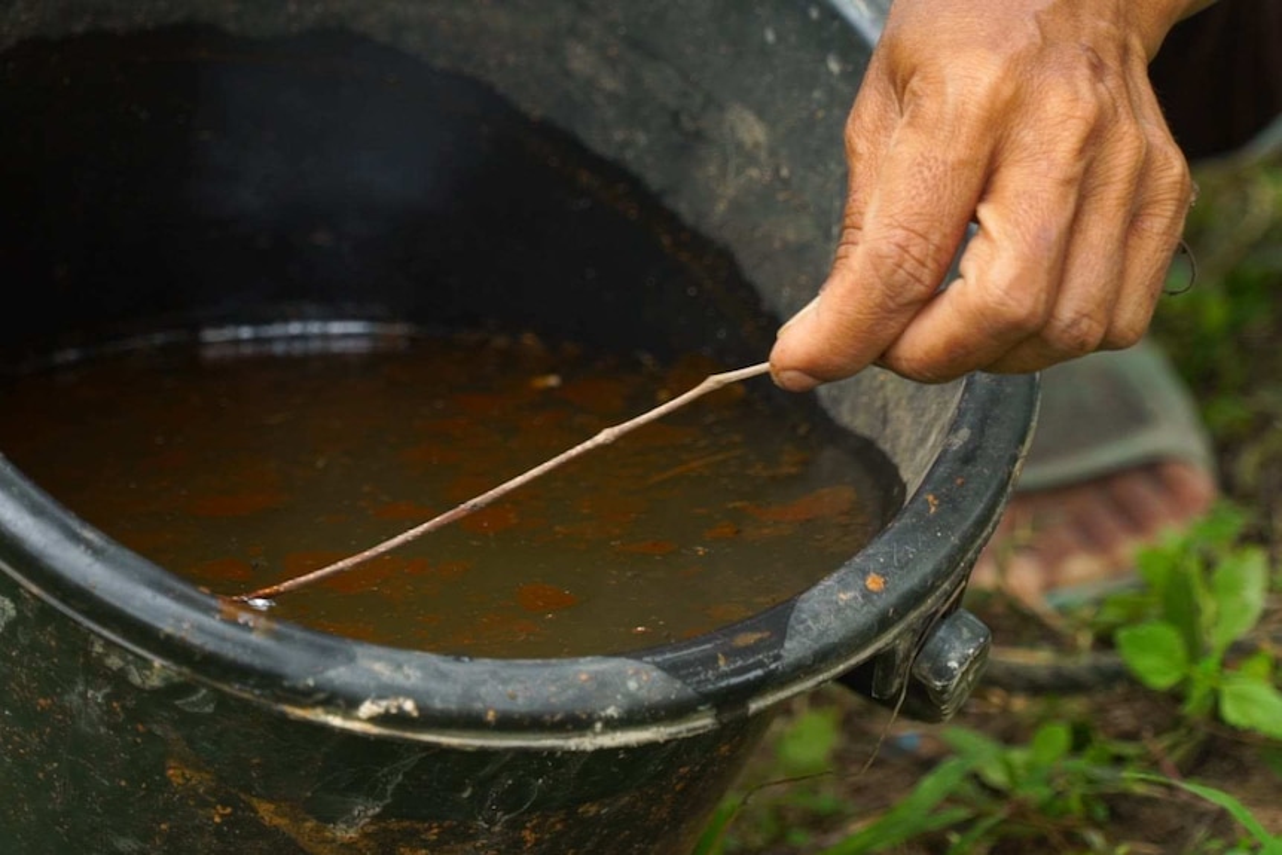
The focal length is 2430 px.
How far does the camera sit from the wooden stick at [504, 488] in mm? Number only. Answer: 654
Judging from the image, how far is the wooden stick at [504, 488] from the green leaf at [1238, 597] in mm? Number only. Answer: 355
